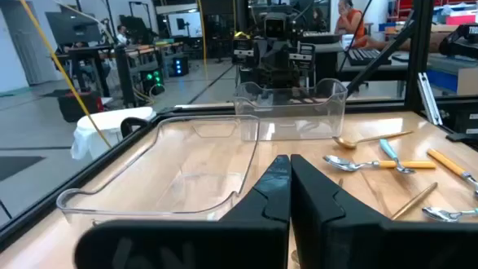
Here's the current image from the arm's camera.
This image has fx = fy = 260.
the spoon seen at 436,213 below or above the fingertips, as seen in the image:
below
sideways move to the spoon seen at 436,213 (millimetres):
right: 207
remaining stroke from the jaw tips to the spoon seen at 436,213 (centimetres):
17
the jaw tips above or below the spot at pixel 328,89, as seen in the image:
below
